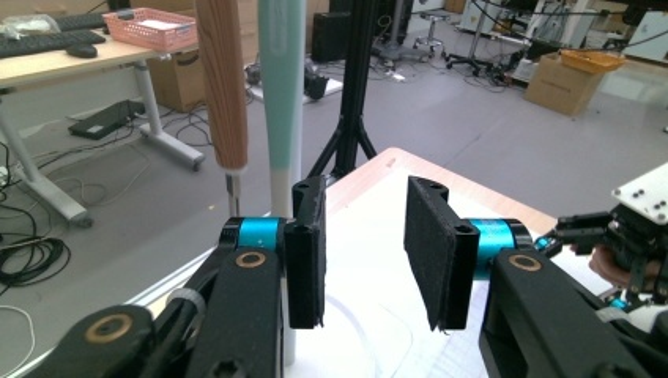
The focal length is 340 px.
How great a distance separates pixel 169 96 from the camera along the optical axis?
2246 mm

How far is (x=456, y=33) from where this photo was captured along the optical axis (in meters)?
4.28

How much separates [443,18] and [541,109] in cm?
181.9

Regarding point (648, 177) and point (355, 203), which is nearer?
point (648, 177)

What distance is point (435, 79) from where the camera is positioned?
3173 millimetres

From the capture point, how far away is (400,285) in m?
0.51

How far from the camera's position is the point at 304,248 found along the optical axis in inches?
2.97

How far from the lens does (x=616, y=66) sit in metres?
2.55

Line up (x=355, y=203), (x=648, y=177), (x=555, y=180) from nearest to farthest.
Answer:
1. (x=648, y=177)
2. (x=355, y=203)
3. (x=555, y=180)

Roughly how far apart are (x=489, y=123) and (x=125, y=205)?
237.6 centimetres

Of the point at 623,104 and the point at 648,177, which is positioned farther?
the point at 623,104

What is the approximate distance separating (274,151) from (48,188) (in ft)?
5.59

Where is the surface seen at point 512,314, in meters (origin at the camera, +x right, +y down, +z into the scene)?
(0.032, 0.023, 0.061)

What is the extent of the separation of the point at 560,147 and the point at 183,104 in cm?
254.5

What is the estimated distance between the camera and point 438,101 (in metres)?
2.77

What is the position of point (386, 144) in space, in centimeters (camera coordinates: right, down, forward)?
(33.0, -27.7, 215.2)

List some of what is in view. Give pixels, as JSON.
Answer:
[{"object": "wooden-handled utensil", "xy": [221, 82]}]

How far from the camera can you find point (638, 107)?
305.9cm
